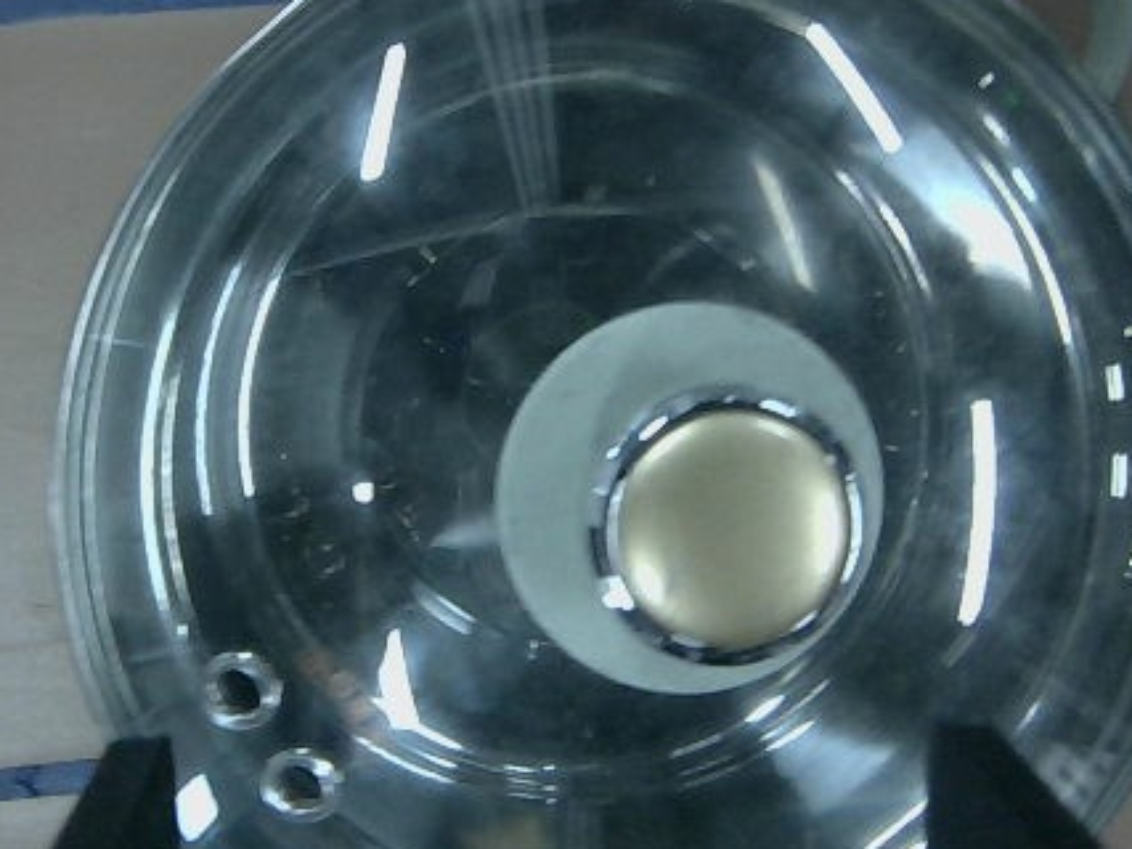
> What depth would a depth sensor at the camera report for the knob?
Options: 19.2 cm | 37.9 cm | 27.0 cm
19.2 cm
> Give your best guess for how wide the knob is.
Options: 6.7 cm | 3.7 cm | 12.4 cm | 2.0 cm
3.7 cm
